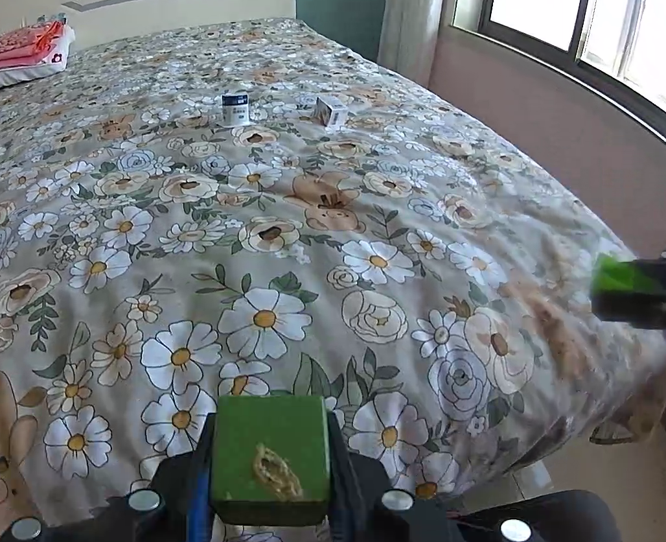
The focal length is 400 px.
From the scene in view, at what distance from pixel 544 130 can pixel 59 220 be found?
1626mm

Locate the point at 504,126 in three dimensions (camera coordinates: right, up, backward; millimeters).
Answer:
(772, 655, -1574)

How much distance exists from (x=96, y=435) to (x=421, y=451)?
10.97 inches

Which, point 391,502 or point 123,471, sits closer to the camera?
point 391,502

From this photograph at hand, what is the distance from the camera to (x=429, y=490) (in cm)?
32.6

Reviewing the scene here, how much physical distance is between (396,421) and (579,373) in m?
0.26

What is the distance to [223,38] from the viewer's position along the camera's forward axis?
4.914ft

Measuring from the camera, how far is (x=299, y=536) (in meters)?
0.28

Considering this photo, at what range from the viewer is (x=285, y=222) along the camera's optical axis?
1.567ft

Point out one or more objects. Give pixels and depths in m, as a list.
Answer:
- small white box (331, 111): 0.739 m
- floral bed (115, 260): 0.409 m
- dark label (236, 109): 0.673 m

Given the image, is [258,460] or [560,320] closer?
[258,460]

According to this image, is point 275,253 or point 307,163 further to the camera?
point 307,163

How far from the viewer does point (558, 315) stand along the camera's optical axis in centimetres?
43.4

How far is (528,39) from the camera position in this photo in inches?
57.53

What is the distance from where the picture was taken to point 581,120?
1197 millimetres

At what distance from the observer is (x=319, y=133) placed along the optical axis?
2.360ft

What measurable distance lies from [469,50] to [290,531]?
1984 millimetres

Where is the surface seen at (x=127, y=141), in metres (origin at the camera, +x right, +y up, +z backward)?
(-0.374, 0.260, -0.652)
